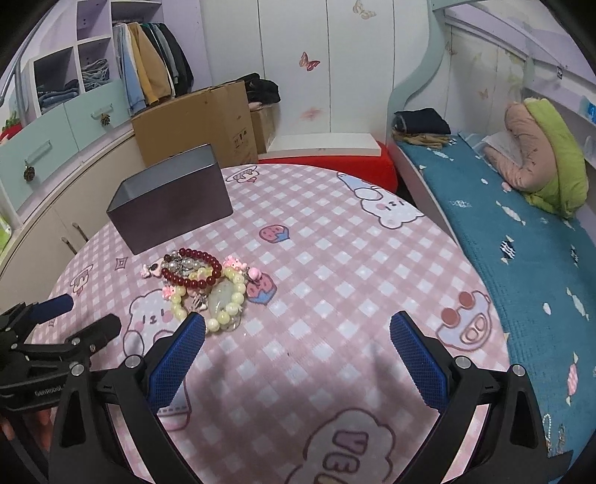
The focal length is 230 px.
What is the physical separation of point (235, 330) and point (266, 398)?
57mm

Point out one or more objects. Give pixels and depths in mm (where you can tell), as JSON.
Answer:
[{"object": "dark red bead bracelet", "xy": [194, 268]}, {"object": "blue sheet", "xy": [520, 239]}, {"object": "pink checked tablecloth", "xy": [335, 283], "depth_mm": 185}, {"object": "pale yellow bead bracelet", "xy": [223, 301]}, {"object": "cardboard carton", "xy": [202, 120], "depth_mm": 689}]

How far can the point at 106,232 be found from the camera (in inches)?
11.17

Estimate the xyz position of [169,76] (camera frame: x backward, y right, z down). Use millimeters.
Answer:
(-813, -687, -918)

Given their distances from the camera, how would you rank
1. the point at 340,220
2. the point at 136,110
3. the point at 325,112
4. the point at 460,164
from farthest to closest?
the point at 325,112 → the point at 460,164 → the point at 136,110 → the point at 340,220

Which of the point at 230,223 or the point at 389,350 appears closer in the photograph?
the point at 389,350

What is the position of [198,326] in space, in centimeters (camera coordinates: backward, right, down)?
(-10.3, -5.0, 3.8)

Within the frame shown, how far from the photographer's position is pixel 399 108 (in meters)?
1.158

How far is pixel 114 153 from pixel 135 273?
2.721 feet

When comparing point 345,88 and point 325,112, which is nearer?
point 345,88

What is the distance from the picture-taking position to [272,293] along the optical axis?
0.601ft

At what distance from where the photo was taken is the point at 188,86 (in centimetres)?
101.7

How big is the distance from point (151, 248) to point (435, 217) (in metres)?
0.889

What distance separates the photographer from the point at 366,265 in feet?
0.638

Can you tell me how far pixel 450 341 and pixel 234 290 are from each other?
173mm

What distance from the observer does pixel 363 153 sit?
45.46 inches

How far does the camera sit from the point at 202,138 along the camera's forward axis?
0.748 m

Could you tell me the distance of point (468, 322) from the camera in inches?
5.55
